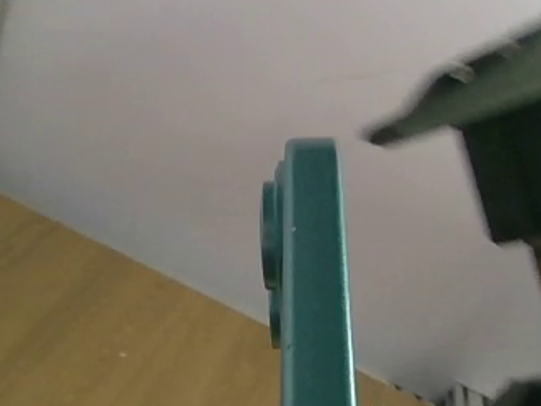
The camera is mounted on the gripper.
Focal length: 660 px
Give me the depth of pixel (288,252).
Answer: 0.08 metres
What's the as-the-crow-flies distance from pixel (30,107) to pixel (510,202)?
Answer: 0.73 metres
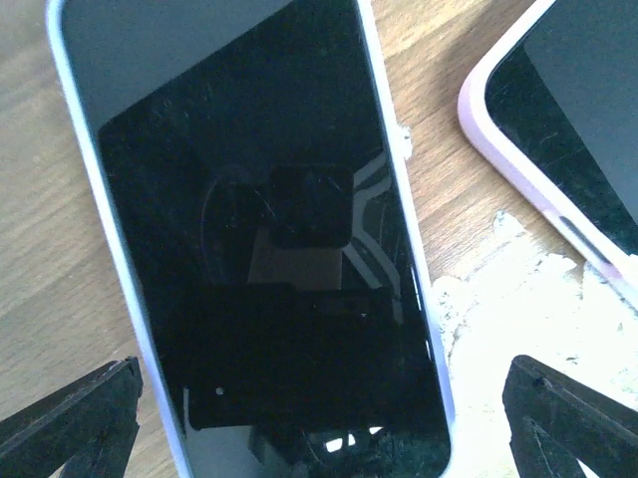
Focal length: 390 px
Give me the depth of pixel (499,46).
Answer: 0.10 metres
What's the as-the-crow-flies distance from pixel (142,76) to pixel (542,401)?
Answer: 0.12 metres
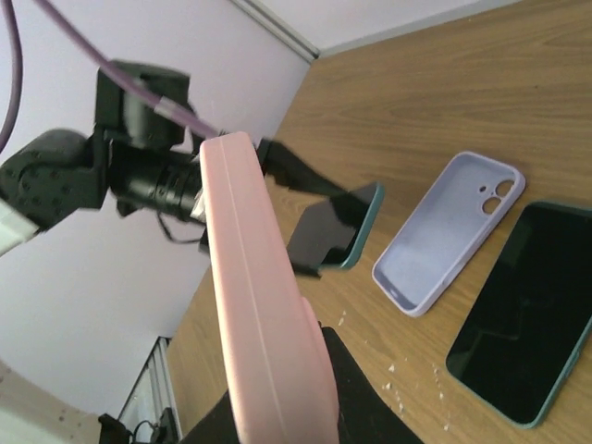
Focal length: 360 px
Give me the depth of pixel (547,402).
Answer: 0.22 metres
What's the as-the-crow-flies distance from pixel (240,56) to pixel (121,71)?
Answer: 0.54 metres
